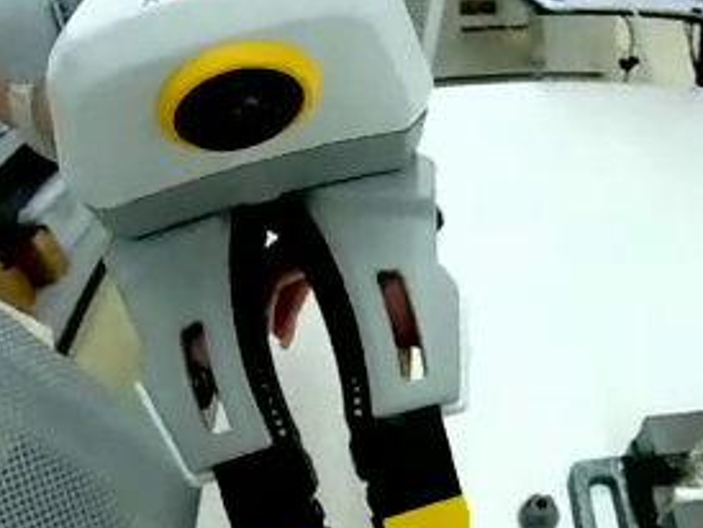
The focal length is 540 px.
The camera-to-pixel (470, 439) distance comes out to 25 cm.
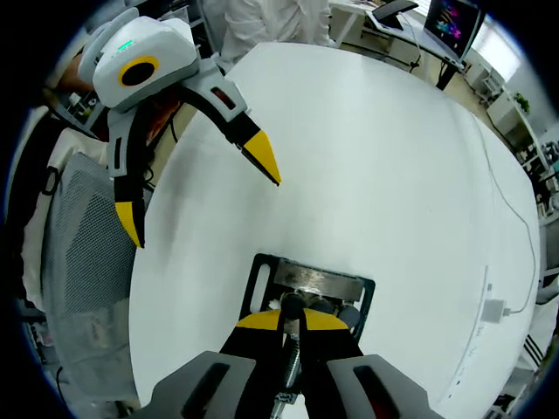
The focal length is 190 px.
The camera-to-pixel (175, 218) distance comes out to 21 cm.
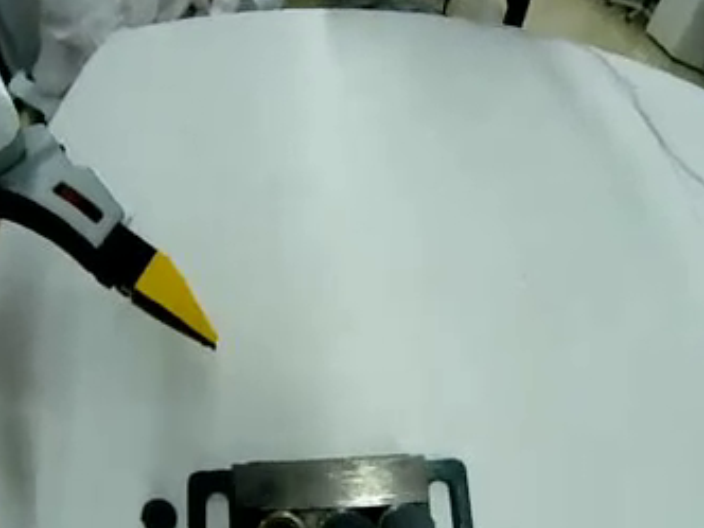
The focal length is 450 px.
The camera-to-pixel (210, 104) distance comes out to 36 cm.
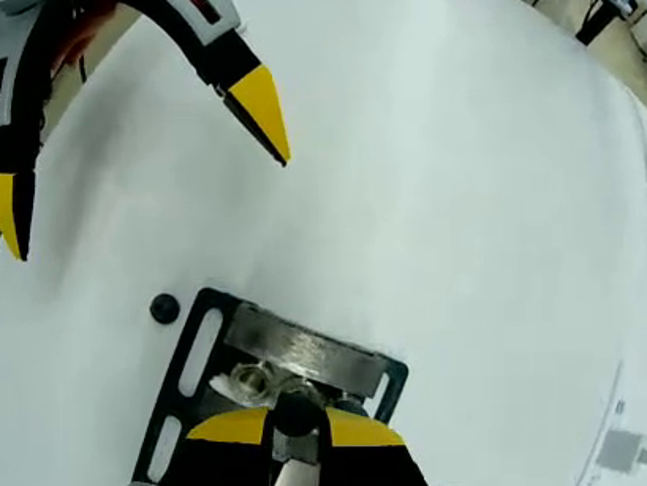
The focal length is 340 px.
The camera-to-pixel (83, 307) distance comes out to 18 cm.
